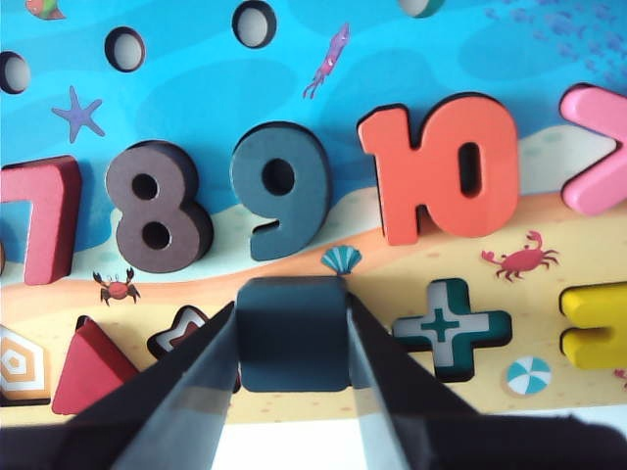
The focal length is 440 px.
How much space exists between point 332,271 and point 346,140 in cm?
4.1

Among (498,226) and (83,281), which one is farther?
(83,281)

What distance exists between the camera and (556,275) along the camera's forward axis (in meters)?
0.13

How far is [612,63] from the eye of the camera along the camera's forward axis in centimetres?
11.6

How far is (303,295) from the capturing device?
11.7cm

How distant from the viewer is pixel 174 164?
12.9 centimetres

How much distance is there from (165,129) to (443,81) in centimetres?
8.2

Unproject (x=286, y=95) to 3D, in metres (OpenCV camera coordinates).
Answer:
(-0.009, -0.040, 0.128)

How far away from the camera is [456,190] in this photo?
122 millimetres

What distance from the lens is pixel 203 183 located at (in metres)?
0.14

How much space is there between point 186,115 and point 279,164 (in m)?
0.03

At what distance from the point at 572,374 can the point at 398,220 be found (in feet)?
0.25

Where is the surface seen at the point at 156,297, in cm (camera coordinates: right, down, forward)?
(-5.4, 2.1, 14.9)

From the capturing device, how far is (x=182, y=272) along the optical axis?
0.15 meters

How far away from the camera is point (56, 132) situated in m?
0.14

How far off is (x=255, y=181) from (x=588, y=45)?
9.5cm

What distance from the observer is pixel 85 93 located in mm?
135

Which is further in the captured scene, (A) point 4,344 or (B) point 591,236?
(A) point 4,344

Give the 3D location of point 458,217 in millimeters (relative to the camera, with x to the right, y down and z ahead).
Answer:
(39, -4, 124)

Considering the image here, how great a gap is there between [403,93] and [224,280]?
7.9cm

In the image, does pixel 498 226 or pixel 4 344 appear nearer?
pixel 498 226
